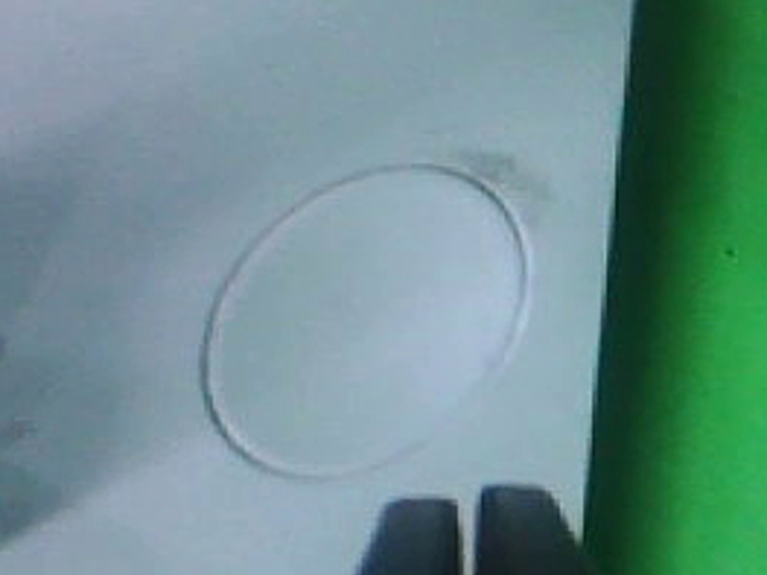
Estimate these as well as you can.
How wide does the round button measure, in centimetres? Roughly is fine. 4 centimeters or so.
